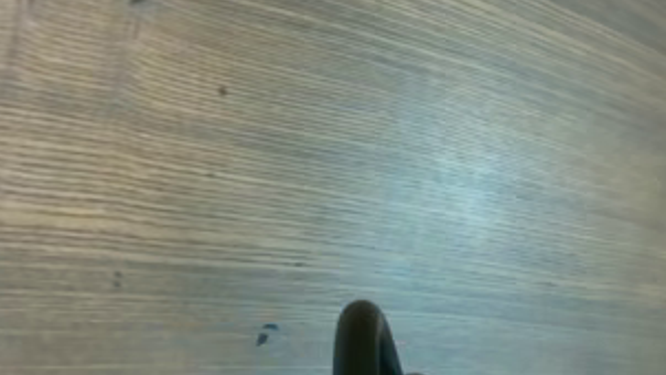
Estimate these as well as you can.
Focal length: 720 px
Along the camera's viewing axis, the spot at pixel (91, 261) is 28 cm out.
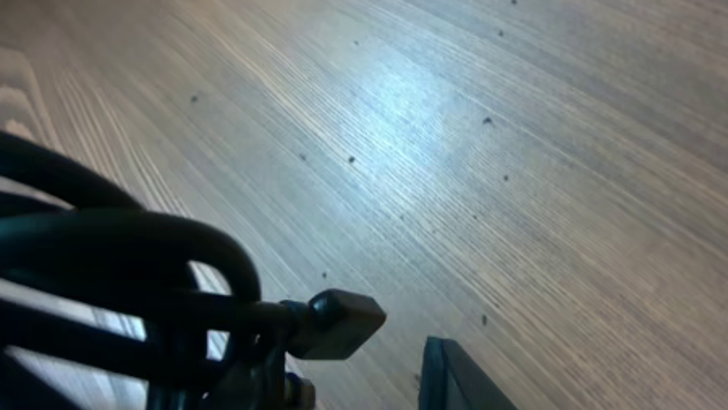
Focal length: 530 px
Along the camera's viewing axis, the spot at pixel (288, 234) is 41 cm out.
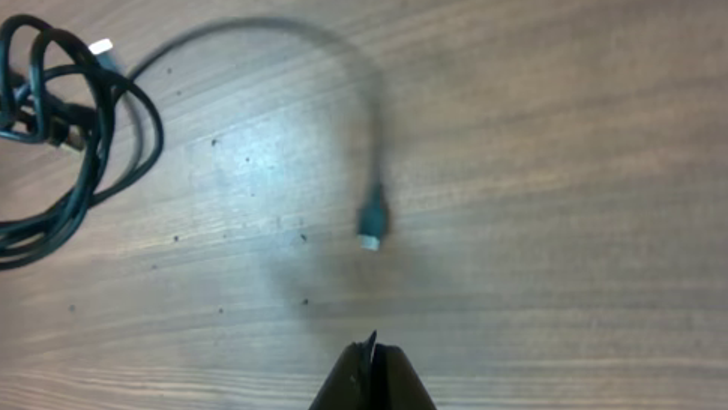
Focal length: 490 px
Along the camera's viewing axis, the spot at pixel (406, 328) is 38 cm out.
